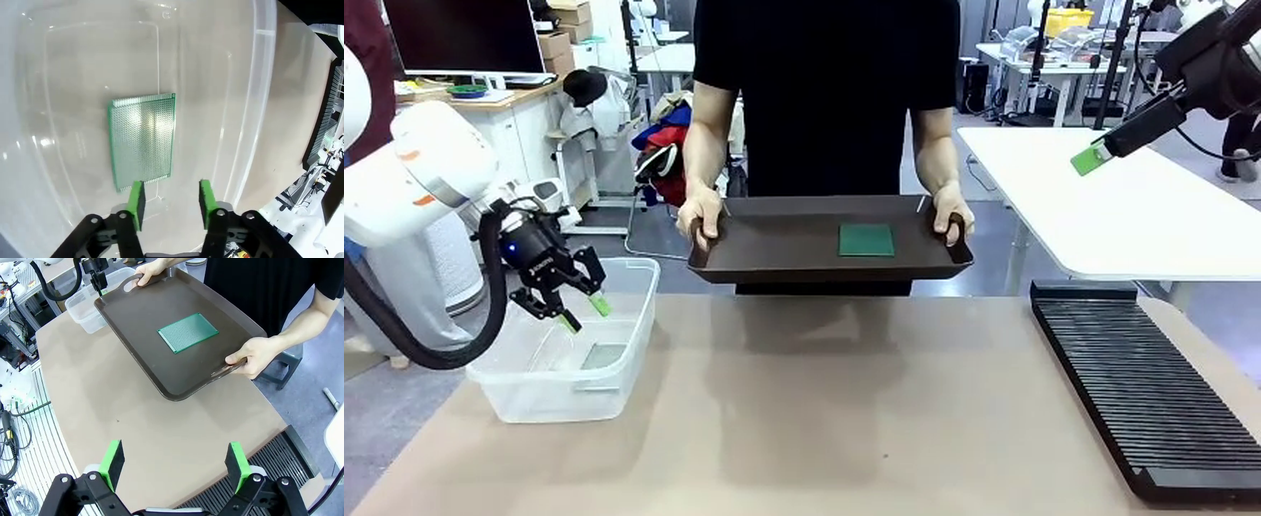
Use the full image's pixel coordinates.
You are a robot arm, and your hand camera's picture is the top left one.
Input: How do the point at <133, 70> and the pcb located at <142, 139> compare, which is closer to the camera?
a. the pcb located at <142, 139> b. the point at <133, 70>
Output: b.
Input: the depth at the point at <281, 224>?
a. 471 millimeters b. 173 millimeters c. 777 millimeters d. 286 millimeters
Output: c.
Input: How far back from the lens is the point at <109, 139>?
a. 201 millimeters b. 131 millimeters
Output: a.
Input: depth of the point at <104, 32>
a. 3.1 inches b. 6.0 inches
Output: b.
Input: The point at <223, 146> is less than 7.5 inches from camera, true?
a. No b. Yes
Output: a.
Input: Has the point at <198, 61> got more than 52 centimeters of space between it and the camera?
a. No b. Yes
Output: a.
